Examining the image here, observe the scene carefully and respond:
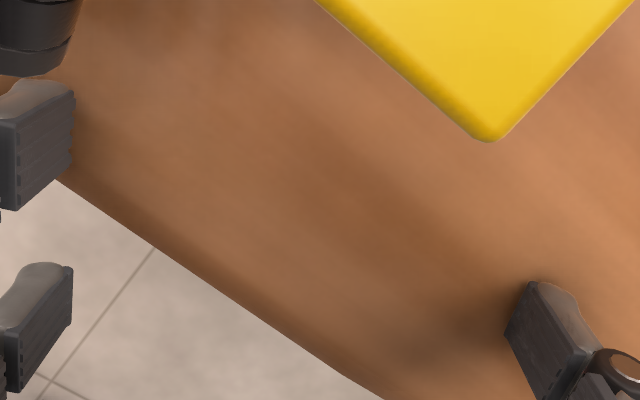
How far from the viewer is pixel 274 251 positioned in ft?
0.477

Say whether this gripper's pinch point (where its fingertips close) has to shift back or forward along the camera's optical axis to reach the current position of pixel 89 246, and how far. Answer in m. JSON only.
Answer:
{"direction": "forward", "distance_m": 0.781}

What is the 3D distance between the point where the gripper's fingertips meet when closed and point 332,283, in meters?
0.010

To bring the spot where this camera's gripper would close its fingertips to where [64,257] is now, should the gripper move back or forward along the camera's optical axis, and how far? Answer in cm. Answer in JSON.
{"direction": "forward", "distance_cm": 78.3}

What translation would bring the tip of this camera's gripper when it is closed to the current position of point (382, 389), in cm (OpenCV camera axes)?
(2.4, 4.2, 1.4)

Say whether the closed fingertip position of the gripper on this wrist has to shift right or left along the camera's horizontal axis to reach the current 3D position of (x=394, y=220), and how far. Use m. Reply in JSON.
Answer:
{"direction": "right", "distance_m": 0.025}

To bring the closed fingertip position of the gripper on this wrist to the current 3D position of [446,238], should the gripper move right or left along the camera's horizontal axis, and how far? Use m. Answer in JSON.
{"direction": "right", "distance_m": 0.040}

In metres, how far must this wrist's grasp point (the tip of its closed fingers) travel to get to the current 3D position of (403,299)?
0.030

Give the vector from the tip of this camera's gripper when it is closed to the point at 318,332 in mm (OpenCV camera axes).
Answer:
(4, 21, 3)

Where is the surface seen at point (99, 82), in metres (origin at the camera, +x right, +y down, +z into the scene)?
(-0.053, -0.028, 0.127)

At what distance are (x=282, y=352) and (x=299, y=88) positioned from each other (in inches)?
38.19

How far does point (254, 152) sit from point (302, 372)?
993mm

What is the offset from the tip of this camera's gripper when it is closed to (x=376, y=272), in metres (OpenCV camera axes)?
(0.020, 0.003, -0.003)

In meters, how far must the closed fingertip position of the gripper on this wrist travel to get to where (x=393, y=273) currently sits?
0.025

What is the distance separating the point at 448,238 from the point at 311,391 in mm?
1005

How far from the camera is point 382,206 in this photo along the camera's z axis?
0.473ft

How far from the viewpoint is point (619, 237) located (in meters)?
0.155

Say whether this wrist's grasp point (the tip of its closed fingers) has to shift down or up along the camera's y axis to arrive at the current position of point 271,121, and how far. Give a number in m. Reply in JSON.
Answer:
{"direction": "up", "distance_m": 0.038}

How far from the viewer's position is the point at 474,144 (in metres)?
0.141

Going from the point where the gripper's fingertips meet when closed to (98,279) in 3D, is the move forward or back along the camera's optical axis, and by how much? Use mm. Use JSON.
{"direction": "forward", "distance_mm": 802}
